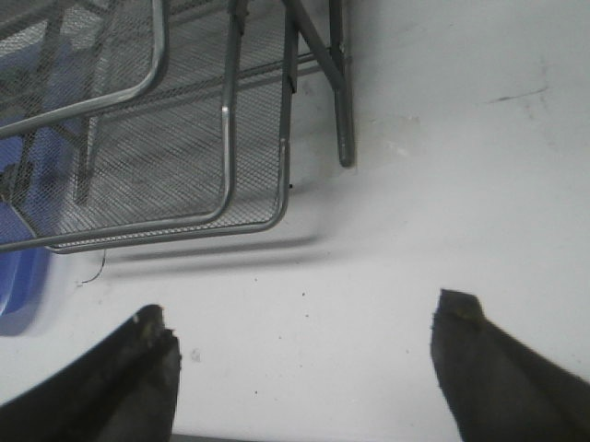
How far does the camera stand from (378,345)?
0.922 feet

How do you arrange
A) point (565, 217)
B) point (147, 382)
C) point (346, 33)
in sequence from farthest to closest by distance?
point (346, 33), point (565, 217), point (147, 382)

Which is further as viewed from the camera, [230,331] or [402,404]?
[230,331]

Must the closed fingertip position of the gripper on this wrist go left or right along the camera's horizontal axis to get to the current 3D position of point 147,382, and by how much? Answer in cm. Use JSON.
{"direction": "left", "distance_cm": 3.4}

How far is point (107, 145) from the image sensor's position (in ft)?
1.48

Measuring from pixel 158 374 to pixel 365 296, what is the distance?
0.21 meters

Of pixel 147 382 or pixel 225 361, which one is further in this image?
pixel 225 361

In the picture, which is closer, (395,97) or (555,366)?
(555,366)

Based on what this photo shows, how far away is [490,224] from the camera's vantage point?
0.897ft

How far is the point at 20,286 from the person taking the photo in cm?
42.9

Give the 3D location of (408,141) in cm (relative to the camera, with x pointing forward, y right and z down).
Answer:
(31.5, 8.1, -4.8)

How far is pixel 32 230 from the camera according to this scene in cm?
36.9

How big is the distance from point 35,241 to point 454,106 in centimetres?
31.8

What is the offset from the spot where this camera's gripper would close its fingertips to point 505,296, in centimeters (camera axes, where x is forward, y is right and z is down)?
(14.1, 11.7, 1.6)

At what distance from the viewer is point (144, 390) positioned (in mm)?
96

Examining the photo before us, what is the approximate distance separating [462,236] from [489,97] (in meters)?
0.10

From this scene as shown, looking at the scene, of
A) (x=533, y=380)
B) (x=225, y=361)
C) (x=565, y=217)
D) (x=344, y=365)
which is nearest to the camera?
(x=533, y=380)

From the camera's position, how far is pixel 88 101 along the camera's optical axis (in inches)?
8.95

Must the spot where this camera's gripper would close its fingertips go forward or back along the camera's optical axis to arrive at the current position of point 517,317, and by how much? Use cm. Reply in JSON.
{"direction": "forward", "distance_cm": 13.5}

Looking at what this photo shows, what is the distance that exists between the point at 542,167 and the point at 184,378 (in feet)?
0.92

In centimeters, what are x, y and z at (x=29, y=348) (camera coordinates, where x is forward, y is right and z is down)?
(42.4, -24.2, 12.8)

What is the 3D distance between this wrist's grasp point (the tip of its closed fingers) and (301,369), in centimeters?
19.6

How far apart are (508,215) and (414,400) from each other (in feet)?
0.40

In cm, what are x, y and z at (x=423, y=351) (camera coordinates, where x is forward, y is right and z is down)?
(26.8, 7.7, 8.3)

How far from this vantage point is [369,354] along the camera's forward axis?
28.2 centimetres

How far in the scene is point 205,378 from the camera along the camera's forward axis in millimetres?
329

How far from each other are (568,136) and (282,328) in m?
0.21
